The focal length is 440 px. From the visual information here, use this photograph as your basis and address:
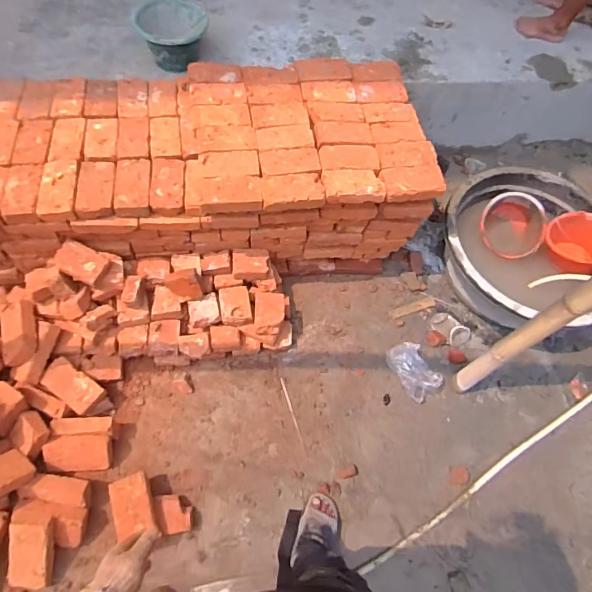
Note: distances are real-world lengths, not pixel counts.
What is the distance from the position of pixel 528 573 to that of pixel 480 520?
210mm

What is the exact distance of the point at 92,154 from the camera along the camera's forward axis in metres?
1.463

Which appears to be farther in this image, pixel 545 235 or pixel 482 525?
pixel 545 235

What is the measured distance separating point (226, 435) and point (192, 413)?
0.472 feet

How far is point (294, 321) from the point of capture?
180.3cm

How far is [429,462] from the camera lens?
5.376 feet

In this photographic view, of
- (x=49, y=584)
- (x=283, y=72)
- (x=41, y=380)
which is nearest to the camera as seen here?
(x=49, y=584)

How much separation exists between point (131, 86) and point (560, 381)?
2071 mm

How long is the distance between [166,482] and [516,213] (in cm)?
167.6

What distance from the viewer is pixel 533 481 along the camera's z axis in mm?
1685

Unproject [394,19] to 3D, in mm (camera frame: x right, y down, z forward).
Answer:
(459, -1292, 2042)

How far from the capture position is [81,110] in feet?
5.123

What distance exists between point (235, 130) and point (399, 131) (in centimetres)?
58.3

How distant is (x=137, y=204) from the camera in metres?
1.409

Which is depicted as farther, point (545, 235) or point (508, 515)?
point (545, 235)

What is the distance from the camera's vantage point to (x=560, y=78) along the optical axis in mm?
1961

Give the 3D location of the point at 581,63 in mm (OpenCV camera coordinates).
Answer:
(1278, -1049, 1990)

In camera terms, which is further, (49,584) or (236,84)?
(236,84)

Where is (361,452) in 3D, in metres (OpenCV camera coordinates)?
(0.235, 0.559, 1.621)

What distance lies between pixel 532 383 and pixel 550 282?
41.1 cm

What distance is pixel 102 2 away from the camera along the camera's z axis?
1952 millimetres

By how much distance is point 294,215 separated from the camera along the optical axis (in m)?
1.508

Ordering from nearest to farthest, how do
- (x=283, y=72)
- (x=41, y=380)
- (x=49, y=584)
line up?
(x=49, y=584)
(x=41, y=380)
(x=283, y=72)
